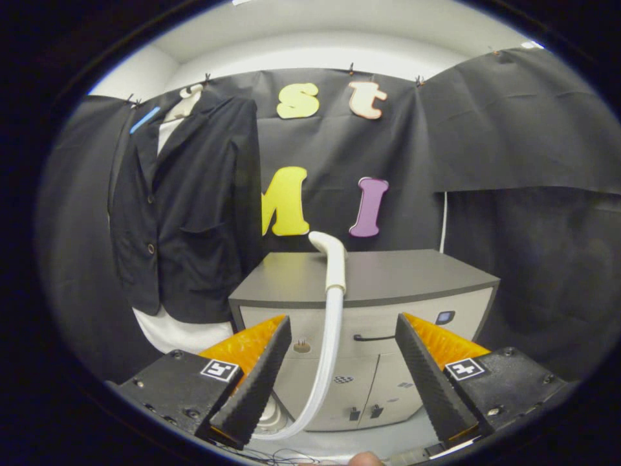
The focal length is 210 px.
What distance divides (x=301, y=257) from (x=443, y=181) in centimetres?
69.8

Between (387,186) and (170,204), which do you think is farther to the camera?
(387,186)

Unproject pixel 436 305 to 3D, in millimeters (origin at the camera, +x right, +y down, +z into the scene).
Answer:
(214, 146, 292)

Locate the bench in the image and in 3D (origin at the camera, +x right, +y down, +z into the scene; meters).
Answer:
(418, 275), at (0.220, 0.102, 0.382)

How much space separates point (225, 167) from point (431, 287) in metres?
0.48

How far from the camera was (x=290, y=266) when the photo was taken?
1.653ft

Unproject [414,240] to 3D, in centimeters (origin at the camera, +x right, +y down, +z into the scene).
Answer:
(50.5, 4.1, 93.3)

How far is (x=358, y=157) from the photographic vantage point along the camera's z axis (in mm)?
871

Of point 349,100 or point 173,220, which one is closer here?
point 173,220

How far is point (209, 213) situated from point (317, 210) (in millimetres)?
565

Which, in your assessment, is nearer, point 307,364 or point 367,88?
point 307,364

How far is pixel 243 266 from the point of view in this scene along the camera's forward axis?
17.71 inches

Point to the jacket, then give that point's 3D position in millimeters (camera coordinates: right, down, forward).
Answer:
(184, 207), at (-273, -62, 383)

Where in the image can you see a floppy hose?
(327, 362)

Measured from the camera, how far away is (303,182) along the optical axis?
0.86 m

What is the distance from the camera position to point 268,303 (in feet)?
1.02

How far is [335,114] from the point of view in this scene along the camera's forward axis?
82.8cm

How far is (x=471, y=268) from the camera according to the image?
368 mm

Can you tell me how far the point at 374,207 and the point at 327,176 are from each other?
273 mm

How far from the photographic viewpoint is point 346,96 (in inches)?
31.80
